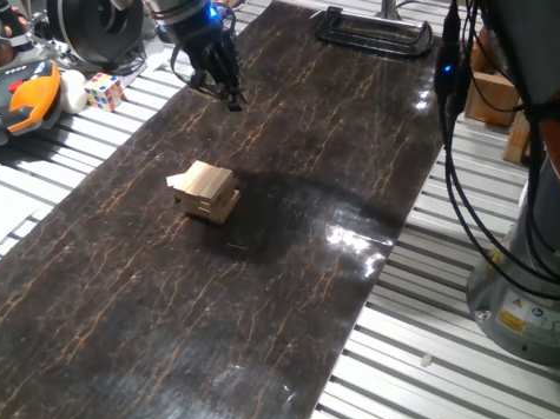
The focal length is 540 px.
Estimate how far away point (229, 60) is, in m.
0.79
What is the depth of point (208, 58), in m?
0.75
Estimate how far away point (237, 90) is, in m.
0.82
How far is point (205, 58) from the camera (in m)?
0.75
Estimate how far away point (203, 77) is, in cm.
75.3
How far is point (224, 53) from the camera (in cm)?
77.8
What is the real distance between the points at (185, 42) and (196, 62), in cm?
3.2
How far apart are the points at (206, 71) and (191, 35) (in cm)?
5.7
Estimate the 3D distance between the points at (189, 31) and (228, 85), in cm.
10.8
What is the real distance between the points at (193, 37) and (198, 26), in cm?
1.6
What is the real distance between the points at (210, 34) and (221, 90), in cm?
8.3
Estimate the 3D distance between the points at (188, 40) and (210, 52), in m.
0.04
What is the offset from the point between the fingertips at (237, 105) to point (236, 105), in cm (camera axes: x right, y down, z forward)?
0.0, 0.3, -1.7
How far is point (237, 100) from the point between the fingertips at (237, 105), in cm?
2.2
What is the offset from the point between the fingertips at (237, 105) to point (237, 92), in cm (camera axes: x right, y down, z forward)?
0.2, -1.7, -1.4
